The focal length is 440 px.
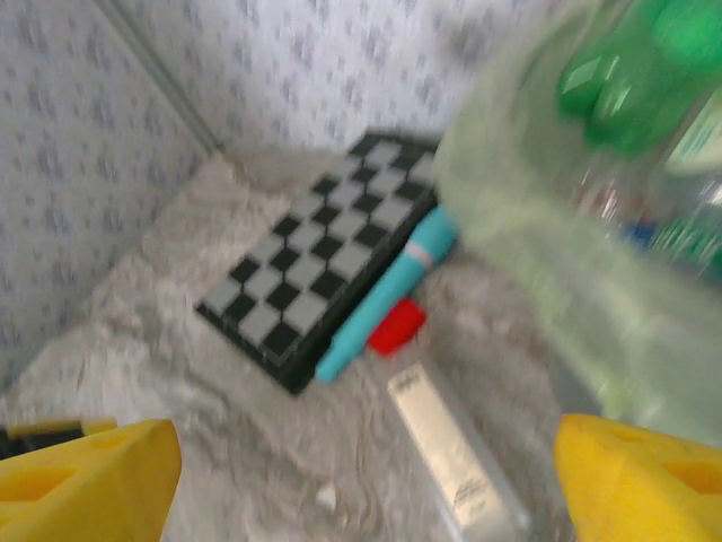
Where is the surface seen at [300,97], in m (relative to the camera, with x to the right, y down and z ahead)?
(-0.094, -0.263, 0.664)

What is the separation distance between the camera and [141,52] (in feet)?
2.35

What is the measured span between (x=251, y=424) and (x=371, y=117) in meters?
0.43

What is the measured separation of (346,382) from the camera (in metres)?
0.47

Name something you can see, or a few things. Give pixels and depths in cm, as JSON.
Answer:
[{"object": "bin", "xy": [530, 260], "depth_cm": 14.4}, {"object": "green bottle", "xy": [626, 79], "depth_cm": 21.0}]

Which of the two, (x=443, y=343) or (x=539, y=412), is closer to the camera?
(x=539, y=412)

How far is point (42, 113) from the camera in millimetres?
633

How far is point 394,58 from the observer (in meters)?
0.53

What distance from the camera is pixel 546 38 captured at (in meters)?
0.23

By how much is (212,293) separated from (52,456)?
49.6 centimetres

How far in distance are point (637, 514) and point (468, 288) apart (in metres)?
0.43

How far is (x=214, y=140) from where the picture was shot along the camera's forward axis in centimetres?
86.4

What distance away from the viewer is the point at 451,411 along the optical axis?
359mm

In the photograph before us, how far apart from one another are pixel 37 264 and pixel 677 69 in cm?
79.7

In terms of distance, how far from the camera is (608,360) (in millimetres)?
188

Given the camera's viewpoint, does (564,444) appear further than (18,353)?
No

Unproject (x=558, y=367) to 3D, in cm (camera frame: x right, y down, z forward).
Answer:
(16.0, 7.8, 35.8)

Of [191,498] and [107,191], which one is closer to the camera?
[191,498]
